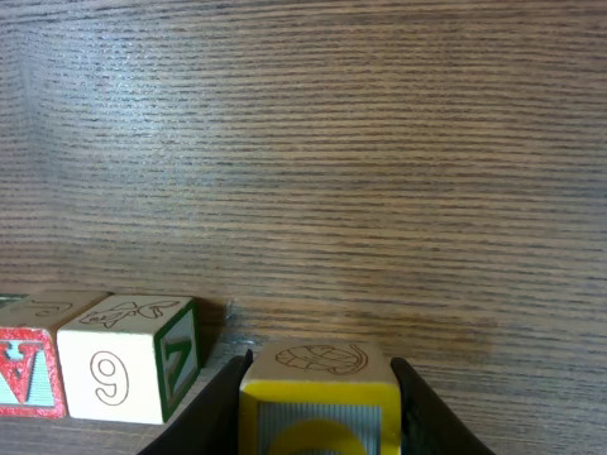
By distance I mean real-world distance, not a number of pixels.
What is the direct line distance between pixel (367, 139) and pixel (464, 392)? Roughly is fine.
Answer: 90mm.
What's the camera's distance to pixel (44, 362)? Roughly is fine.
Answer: 121mm.
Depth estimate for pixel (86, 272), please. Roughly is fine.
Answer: 146mm.
